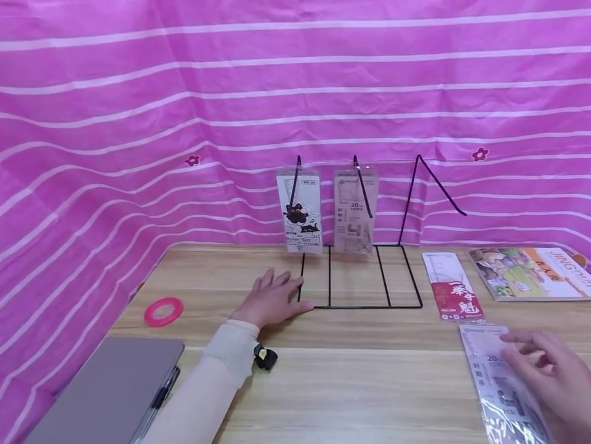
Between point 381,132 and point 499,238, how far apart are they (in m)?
0.453

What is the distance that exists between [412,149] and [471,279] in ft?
1.117

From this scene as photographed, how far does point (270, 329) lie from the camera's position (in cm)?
55.6

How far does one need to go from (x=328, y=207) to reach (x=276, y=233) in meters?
0.151

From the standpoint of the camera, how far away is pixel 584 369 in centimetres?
33.1

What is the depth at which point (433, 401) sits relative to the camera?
41.1 centimetres

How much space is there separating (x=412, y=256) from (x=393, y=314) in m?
0.202

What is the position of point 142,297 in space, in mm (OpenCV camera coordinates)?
(-315, 173, 634)

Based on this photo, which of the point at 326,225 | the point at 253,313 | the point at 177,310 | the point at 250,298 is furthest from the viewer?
the point at 326,225

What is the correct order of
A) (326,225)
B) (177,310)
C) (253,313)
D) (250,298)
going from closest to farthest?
1. (253,313)
2. (250,298)
3. (177,310)
4. (326,225)

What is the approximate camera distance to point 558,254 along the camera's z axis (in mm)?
631

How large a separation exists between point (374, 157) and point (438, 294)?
34.7cm

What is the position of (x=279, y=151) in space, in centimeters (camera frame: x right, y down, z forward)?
(-3.1, -15.5, 57.2)

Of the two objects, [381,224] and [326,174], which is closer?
[326,174]

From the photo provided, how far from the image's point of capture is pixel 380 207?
663 millimetres

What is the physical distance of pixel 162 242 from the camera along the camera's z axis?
0.750 meters

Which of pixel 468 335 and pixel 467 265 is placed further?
pixel 467 265

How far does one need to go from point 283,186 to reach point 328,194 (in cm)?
12.8

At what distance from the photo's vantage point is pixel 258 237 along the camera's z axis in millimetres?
743

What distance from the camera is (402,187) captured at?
61.8 centimetres

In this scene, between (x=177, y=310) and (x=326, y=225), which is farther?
(x=326, y=225)

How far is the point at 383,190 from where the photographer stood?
0.650 metres

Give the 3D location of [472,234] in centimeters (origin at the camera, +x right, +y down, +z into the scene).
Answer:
(45.3, 3.6, 69.0)
